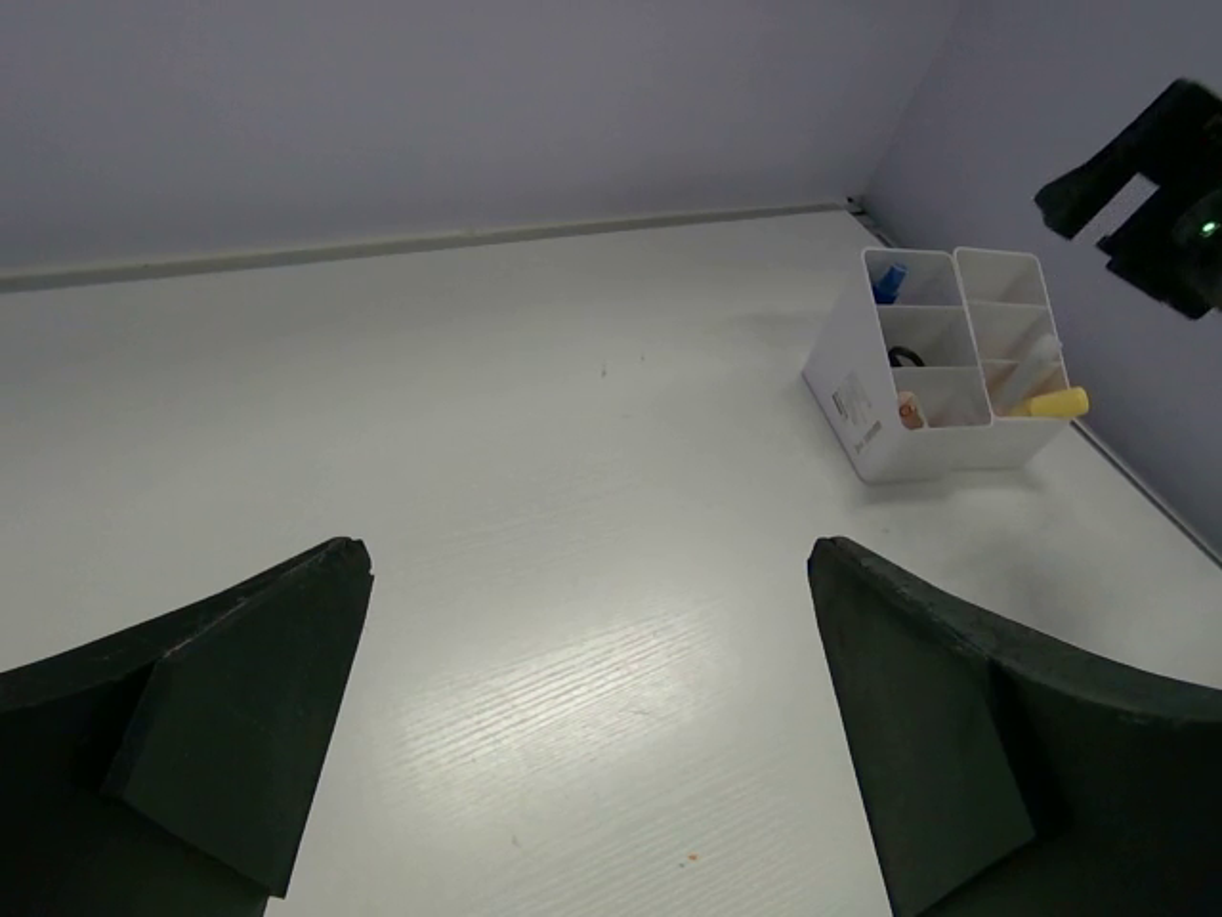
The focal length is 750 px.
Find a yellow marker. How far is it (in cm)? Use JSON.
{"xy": [1066, 402], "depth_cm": 63.6}
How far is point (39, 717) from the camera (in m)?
0.07
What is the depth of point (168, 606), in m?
0.43
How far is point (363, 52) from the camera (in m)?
0.58
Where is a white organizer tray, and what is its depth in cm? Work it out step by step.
Position in the image: (969, 310)
Opposite edges: (919, 250), (945, 474)
Size in the image = √((945 − 919)² + (474 − 250)²) = 226 px
Real size ≈ 19.3 cm
Depth = focal length × real size / size in the image = 750 × 19.3 / 226 = 64.0 cm
